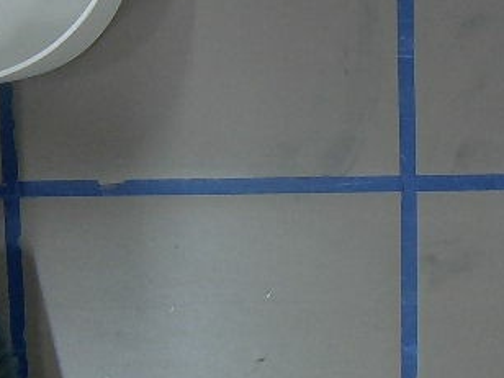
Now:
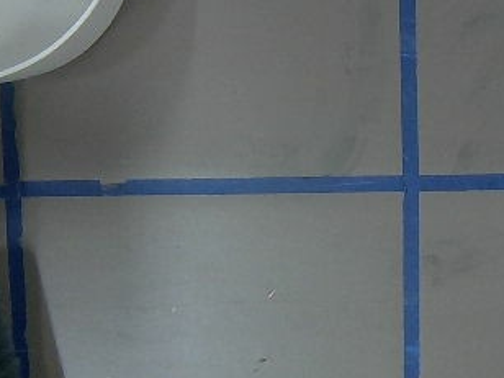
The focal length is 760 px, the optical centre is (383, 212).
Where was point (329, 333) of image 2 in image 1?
[327, 332]
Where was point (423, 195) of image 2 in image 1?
[420, 195]
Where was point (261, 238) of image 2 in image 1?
[259, 238]
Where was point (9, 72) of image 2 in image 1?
[8, 72]
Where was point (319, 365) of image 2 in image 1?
[317, 365]
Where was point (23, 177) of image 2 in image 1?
[22, 177]
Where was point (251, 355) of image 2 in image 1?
[249, 355]
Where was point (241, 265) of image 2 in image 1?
[239, 265]
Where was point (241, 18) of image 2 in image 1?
[239, 19]
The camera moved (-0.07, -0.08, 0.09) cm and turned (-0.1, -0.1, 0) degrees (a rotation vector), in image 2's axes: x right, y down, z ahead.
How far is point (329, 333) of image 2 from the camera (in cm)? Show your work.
In image 1: (327, 332)
Lens distortion: small
With the camera's turn undone = (327, 332) rotated by (0.1, 0.1, 0) degrees = (328, 331)
Disparity in y = 331 - 333 = -2 px, too small to triangulate
Depth by eye ≈ 47.1 cm
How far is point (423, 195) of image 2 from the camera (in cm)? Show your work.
In image 1: (420, 195)
Lens distortion: small
With the camera's turn undone = (420, 195) rotated by (0.1, 0.1, 0) degrees = (421, 194)
Disparity in x = 421 - 423 = -2 px, too small to triangulate
Depth by eye ≈ 46.2 cm
